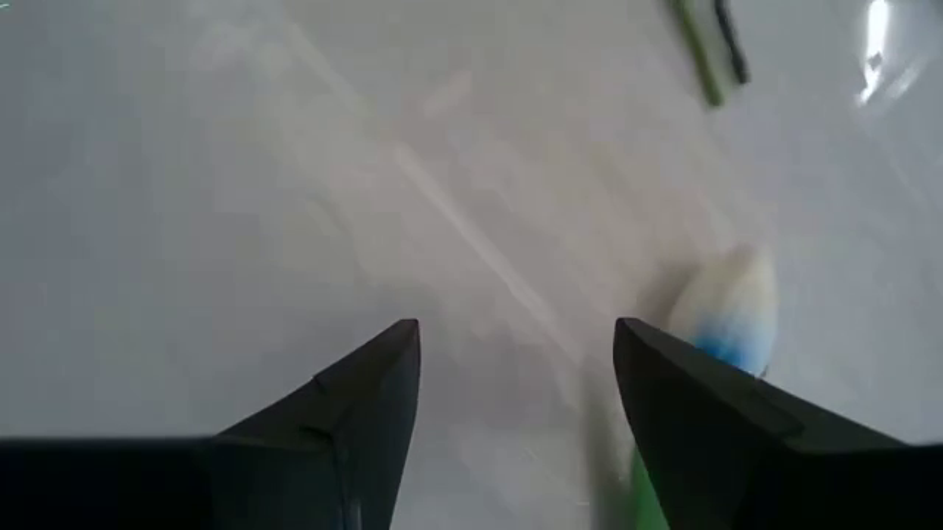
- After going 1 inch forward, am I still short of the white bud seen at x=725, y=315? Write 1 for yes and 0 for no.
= 1
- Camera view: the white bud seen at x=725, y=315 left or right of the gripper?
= right
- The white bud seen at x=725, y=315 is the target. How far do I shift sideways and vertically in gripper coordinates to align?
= right: 8.5 cm / down: 2.5 cm
